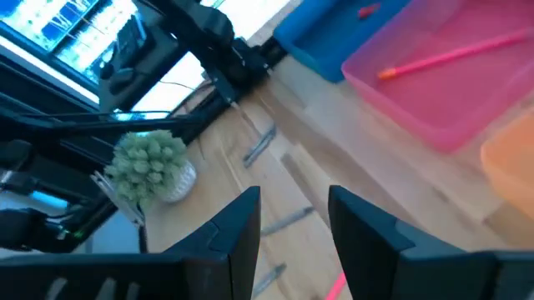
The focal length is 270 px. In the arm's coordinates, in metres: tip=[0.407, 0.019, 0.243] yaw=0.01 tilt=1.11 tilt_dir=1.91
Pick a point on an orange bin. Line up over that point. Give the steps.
Orange bin: pixel (509, 148)
Spot straight below the gripper: (414, 293)
Offset right in the image: about 0.130 m
Offset up in the image: about 0.118 m
Image right, in the arm's axes = (cos(yaw), sin(yaw)) = (cos(0.01), sin(0.01)) = (1.000, 0.010)
Image up, in the arm's axes = (-sin(yaw), cos(yaw)) = (-0.010, 1.000)
Move = offset right * image right + offset up * image up = 0.130 * (1.000, 0.010) + 0.118 * (-0.010, 1.000) = (0.129, 0.119) m
Goal = tip + move = (0.407, 0.019) + (0.129, 0.119) = (0.536, 0.138) m
Distance to move = sqrt(0.129^2 + 0.119^2) = 0.176 m
Lined up already (within 0.02 m)? 0.176 >= 0.02, so no
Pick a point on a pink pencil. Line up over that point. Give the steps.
Pink pencil: pixel (520, 36)
Spot straight below the gripper: (414, 293)
Offset right in the image: about 0.215 m
Offset up in the image: about 0.284 m
Image right, in the arm's axes = (cos(yaw), sin(yaw)) = (cos(0.01), sin(0.01)) = (1.000, 0.010)
Image up, in the arm's axes = (-sin(yaw), cos(yaw)) = (-0.010, 1.000)
Move = offset right * image right + offset up * image up = 0.215 * (1.000, 0.010) + 0.284 * (-0.010, 1.000) = (0.212, 0.286) m
Goal = tip + move = (0.407, 0.019) + (0.212, 0.286) = (0.619, 0.305) m
Distance to move = sqrt(0.212^2 + 0.286^2) = 0.356 m
Lined up already (within 0.02 m)? 0.356 >= 0.02, so no
